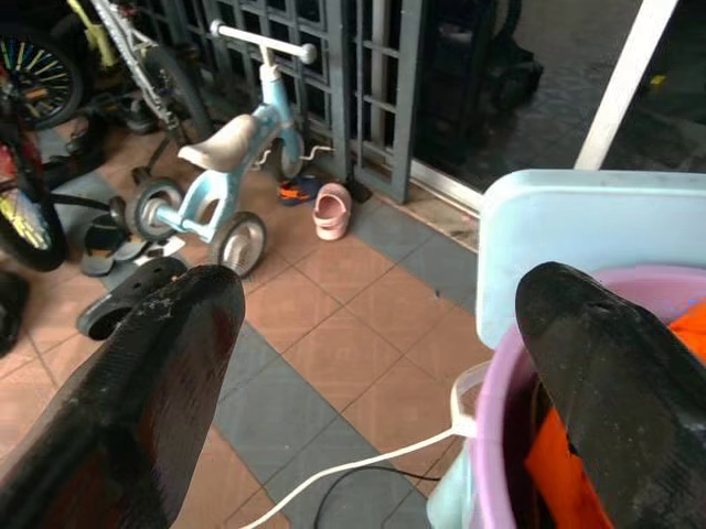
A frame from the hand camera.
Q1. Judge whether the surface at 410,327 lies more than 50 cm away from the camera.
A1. yes

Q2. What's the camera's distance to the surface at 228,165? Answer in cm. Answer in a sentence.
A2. The surface at 228,165 appears at a camera distance of 112.6 cm.

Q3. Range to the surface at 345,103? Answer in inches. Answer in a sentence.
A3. From where the picture was taken, the surface at 345,103 is about 48.6 in away.

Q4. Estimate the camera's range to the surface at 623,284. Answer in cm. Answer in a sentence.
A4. From where the picture was taken, the surface at 623,284 is about 35.0 cm away.

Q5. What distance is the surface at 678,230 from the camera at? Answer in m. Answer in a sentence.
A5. The distance from the camera to the surface at 678,230 is 0.347 m.

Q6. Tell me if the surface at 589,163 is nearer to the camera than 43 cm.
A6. no

